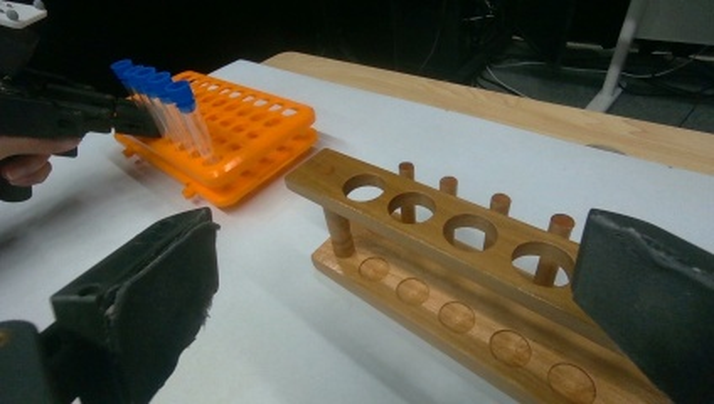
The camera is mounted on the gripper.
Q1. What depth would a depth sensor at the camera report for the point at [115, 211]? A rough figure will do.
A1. Roughly 14 inches

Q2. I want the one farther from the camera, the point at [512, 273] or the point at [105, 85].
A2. The point at [105, 85]

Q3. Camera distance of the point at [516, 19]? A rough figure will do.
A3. Roughly 73 inches

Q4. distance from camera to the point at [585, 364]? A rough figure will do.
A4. Roughly 7 inches

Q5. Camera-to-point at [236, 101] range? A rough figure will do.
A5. Roughly 15 inches

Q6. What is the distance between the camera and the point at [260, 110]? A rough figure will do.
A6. Roughly 14 inches

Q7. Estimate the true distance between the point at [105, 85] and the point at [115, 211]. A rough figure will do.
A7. Roughly 33 inches

